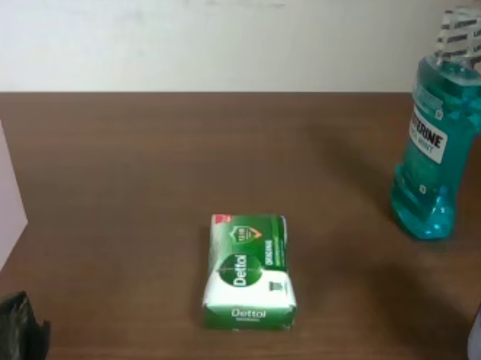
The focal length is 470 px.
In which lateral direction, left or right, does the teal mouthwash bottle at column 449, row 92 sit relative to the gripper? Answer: right
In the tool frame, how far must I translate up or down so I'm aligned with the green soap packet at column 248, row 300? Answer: down by 13.4 centimeters
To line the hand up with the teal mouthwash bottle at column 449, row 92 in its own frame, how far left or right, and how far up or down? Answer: right by 12.9 centimeters, down by 3.3 centimeters
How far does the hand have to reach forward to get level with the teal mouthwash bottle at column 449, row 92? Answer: 24.4 centimeters
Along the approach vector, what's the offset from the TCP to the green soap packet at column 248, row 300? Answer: 14.8 centimeters
